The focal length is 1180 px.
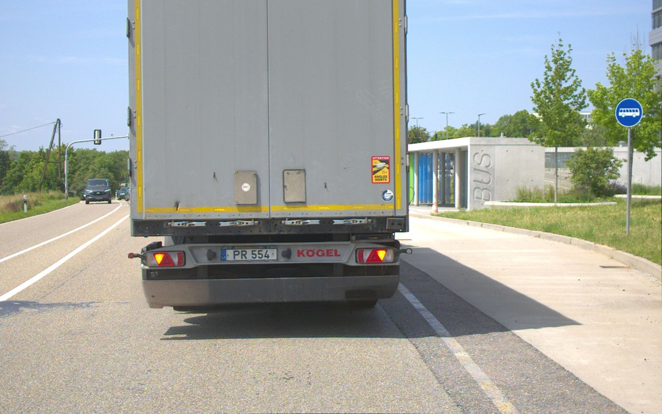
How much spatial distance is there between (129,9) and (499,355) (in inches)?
173

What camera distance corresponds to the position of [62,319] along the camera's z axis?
41.9 feet

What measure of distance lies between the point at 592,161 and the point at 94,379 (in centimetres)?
4912

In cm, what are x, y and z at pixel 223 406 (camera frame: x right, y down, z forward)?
(-71, 136, 796)

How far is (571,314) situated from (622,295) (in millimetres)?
2316

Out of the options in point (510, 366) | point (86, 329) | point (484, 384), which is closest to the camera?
point (484, 384)

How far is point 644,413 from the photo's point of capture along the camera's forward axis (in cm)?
771

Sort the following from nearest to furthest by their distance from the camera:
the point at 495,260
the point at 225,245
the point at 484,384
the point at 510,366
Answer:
the point at 484,384 → the point at 510,366 → the point at 225,245 → the point at 495,260

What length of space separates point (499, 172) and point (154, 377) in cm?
4155

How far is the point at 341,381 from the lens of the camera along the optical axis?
29.0ft

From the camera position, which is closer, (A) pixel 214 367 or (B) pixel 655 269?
(A) pixel 214 367

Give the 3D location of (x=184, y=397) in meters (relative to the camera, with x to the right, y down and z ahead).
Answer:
(-1.00, 1.35, 8.23)

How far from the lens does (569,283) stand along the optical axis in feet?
55.4

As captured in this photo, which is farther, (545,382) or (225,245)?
(225,245)

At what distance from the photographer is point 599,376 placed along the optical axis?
900 cm

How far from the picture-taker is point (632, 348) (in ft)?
34.4

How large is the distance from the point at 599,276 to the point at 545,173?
32.1m

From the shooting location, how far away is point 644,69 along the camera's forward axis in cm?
3499

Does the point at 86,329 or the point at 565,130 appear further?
the point at 565,130

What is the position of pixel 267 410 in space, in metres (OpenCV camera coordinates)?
(-0.41, 1.37, 7.85)

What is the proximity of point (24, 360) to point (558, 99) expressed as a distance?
118ft

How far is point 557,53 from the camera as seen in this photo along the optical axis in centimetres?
4315

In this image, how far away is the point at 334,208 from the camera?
1055 cm
